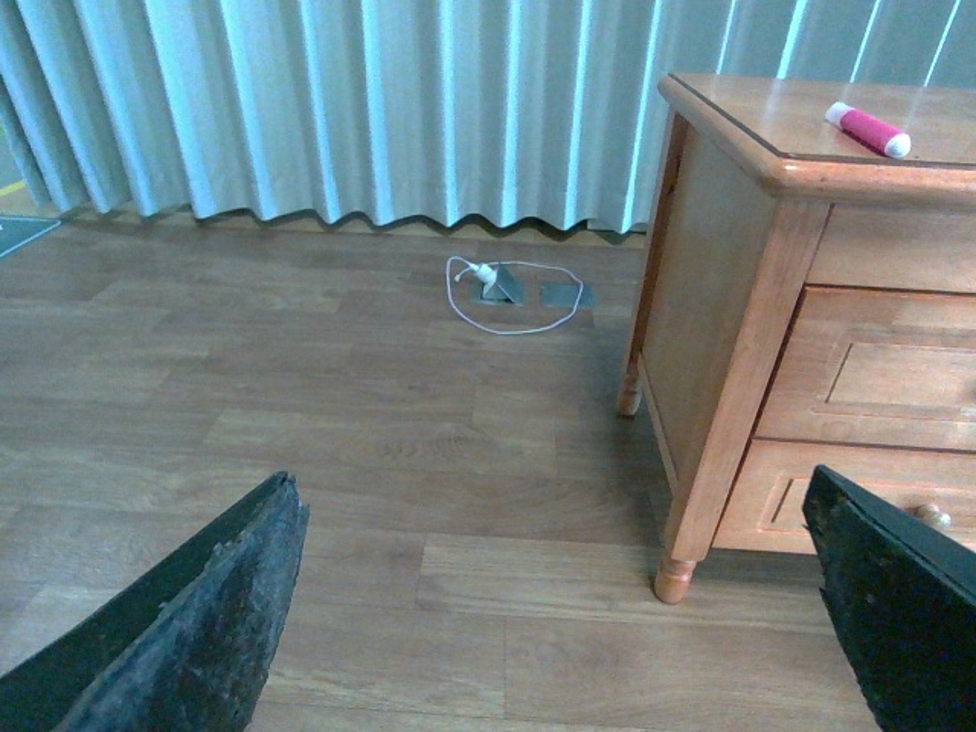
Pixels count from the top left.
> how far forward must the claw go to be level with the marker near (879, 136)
363 mm or so.
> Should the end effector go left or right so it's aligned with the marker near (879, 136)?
That's right.
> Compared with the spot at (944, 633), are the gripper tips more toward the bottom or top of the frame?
The gripper tips are nearer the top of the frame than the spot at (944, 633).
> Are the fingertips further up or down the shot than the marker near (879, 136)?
In the shot, the fingertips appear further down.
